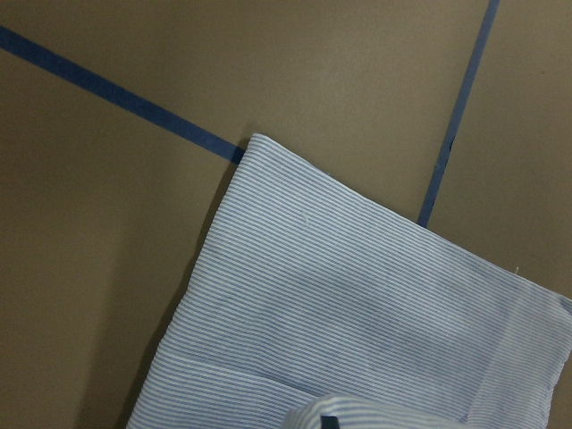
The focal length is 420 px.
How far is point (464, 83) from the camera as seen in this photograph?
1.050 feet

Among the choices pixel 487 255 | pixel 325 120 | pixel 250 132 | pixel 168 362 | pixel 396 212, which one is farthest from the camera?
pixel 487 255

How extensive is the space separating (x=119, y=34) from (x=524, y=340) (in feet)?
1.227

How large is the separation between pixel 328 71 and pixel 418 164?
95mm

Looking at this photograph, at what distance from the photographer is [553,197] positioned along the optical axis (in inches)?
14.36

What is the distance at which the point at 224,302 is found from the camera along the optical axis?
240mm

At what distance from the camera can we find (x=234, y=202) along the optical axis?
0.242 metres

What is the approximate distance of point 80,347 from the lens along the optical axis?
218 mm

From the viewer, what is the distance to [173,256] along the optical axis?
0.237 metres

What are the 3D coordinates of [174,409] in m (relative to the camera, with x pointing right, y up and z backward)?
(-0.062, -0.107, -0.230)

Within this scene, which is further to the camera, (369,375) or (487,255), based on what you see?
(487,255)

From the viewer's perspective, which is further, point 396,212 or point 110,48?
point 396,212

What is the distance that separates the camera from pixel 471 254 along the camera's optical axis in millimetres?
320

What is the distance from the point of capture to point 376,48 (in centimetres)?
28.8

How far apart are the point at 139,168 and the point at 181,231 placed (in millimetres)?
42

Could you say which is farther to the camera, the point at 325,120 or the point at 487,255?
the point at 487,255

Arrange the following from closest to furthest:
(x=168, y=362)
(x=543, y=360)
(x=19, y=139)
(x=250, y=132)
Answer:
1. (x=19, y=139)
2. (x=168, y=362)
3. (x=250, y=132)
4. (x=543, y=360)

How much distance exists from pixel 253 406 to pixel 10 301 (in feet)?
0.471

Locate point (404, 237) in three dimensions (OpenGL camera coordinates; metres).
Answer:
(0.083, -0.014, -0.294)

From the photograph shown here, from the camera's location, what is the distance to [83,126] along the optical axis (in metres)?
0.215

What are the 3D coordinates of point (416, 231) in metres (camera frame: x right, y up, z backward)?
(0.093, -0.011, -0.300)

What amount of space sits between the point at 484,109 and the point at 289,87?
0.169 m

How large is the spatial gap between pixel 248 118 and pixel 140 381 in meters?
0.163
